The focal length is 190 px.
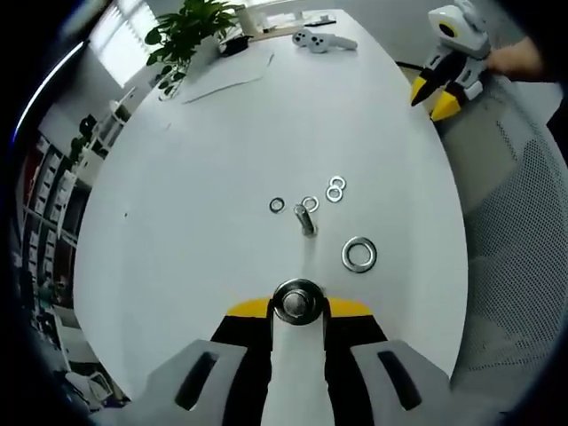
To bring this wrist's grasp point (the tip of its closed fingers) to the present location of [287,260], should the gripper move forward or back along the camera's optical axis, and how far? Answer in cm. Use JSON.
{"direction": "forward", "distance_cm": 6.7}

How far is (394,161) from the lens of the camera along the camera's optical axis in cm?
20.4

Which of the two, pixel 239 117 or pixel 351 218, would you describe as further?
pixel 239 117

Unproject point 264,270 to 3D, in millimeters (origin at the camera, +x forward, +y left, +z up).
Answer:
(192, 31, -58)

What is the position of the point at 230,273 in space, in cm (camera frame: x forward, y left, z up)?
(19.8, 7.3, -6.6)

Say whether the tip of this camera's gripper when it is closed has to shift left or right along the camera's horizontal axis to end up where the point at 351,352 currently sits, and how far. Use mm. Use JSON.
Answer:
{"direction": "right", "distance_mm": 23}

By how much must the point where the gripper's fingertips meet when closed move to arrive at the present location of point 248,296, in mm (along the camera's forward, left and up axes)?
(61, 48, -37)

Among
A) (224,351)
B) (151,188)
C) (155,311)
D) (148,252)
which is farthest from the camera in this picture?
(151,188)

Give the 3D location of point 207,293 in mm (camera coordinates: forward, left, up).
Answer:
(195, 105, -93)

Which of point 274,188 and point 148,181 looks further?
point 148,181

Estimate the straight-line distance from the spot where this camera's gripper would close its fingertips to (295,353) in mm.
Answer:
95

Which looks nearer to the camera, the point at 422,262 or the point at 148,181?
the point at 422,262

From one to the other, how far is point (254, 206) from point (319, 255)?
9.7 cm

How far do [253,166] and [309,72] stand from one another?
0.878 feet

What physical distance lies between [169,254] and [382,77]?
1.631 feet

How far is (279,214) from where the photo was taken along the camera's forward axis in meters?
0.212

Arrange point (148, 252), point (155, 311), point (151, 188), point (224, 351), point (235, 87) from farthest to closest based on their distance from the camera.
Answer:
point (235, 87) → point (151, 188) → point (148, 252) → point (155, 311) → point (224, 351)

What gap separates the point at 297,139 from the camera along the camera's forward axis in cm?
24.6

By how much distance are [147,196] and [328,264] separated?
0.353 metres

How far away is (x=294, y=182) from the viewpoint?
0.728ft

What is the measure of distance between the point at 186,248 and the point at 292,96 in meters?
0.304

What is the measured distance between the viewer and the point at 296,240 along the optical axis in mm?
196

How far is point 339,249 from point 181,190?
25.5cm

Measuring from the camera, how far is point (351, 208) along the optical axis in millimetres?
196

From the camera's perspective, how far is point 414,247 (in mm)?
166

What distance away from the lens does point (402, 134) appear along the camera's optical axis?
0.215 m

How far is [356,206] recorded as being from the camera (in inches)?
7.71
